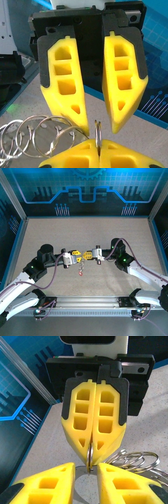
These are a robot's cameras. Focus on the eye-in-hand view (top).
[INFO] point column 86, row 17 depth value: 12.3 cm
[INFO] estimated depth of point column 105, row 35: 11.3 cm
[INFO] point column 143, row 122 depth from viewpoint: 69.7 cm
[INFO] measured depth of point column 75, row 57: 10.7 cm
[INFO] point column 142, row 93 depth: 10.2 cm
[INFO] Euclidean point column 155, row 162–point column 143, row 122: 69.5 cm
